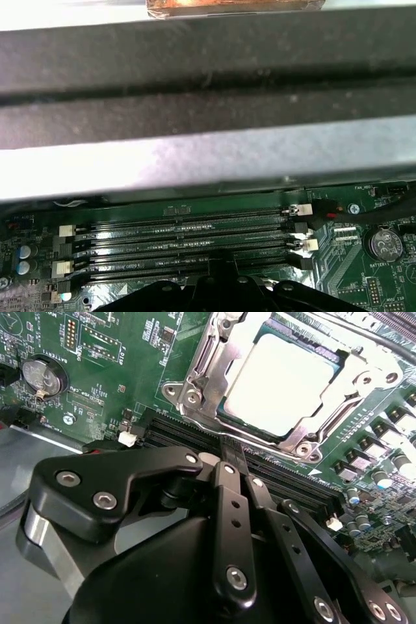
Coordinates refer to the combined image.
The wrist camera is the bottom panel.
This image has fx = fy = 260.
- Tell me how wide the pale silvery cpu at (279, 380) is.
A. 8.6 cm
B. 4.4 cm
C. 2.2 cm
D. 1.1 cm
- B
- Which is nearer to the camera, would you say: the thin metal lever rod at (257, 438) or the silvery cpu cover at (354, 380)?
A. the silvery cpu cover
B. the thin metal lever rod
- A
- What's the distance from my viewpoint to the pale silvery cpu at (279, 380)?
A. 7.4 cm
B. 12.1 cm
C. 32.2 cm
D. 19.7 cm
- B
